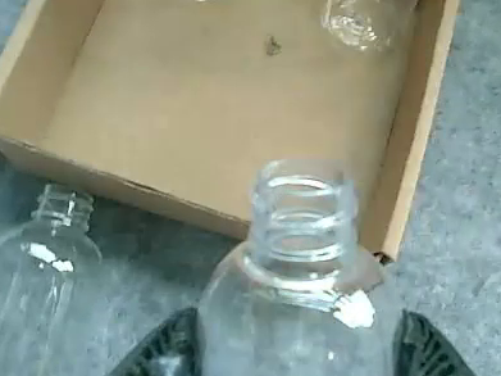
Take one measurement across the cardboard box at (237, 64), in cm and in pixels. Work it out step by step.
True size ≈ 15.5 cm
Opposite edges: (18, 23), (435, 102)
Apparent size = √((435 − 18)² + (102 − 23)²) = 424 px
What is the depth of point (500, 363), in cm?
24.2
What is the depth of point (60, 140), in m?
0.237
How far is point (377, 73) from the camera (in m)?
0.271
